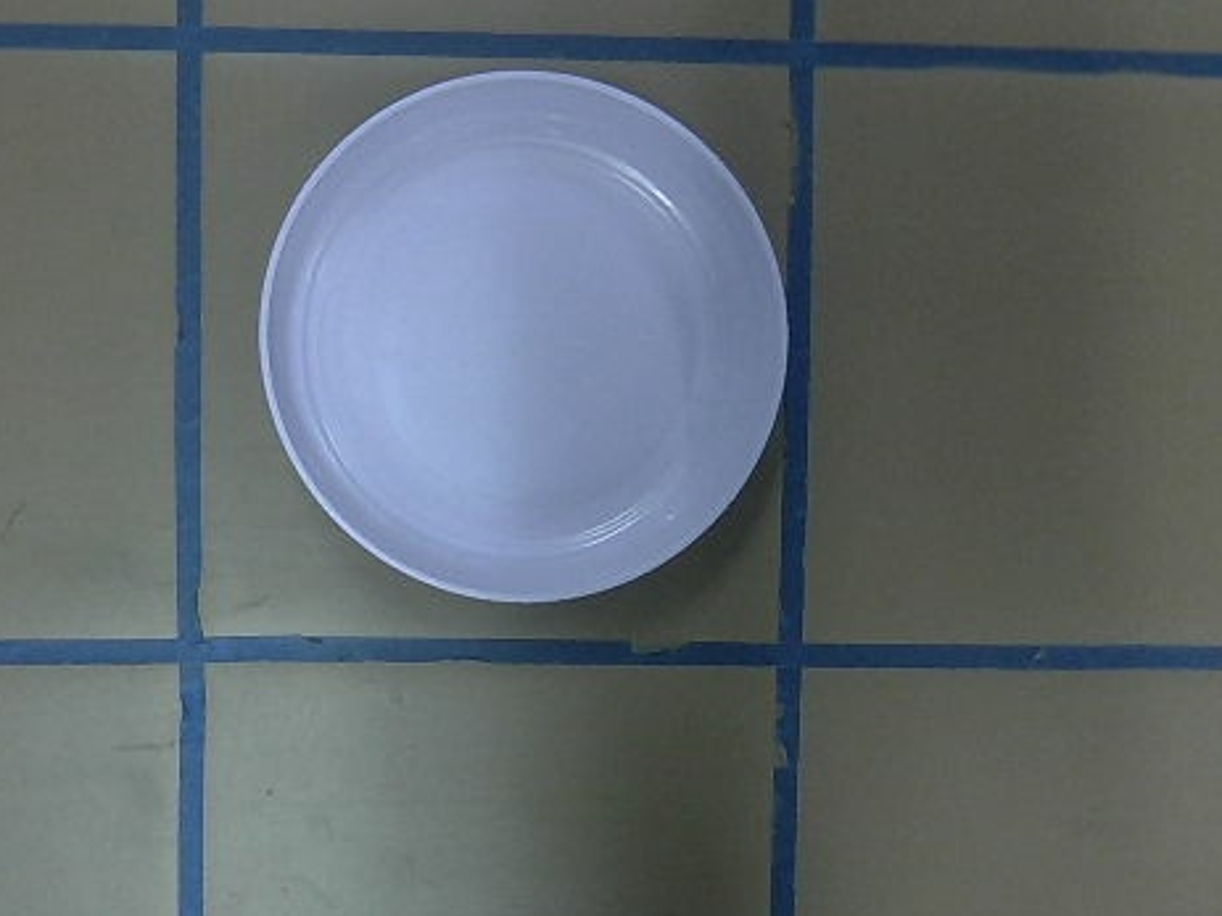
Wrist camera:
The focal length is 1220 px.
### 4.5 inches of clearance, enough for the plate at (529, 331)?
Nope

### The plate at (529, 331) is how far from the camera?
Maybe 48.8 centimeters.

